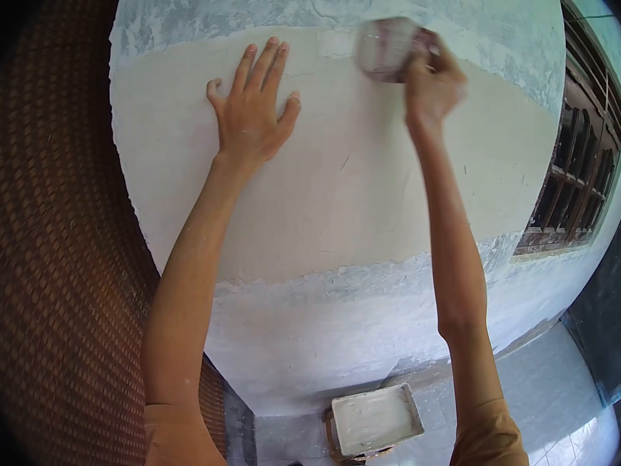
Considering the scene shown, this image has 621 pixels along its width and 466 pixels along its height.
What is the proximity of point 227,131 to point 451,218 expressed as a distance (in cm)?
27.0

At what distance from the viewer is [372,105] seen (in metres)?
0.290

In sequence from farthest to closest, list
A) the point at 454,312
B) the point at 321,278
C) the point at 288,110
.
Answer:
the point at 321,278 > the point at 288,110 > the point at 454,312

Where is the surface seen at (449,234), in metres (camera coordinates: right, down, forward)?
(0.150, 0.000, 0.227)

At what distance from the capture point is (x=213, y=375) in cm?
120.4

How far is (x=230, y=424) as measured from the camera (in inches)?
42.46

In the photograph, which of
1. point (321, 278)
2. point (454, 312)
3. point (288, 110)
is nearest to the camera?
point (454, 312)

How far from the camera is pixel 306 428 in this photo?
1.061m

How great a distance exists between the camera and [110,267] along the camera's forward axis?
43.6cm

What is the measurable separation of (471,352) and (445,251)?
0.123 meters

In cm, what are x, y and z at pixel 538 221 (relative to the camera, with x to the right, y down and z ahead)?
(75.3, -4.6, 51.8)

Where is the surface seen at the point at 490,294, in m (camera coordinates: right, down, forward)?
(0.606, 0.206, 0.619)

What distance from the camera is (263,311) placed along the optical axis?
0.516 m

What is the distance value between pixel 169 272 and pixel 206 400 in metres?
1.317

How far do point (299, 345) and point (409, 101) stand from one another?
0.632 m

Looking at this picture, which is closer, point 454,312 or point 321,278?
point 454,312

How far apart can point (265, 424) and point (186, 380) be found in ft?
4.452

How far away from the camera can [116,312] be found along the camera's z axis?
1.435ft

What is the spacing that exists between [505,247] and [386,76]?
55.7 cm

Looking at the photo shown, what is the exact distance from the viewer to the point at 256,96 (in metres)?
0.243

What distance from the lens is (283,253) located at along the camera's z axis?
1.408 ft
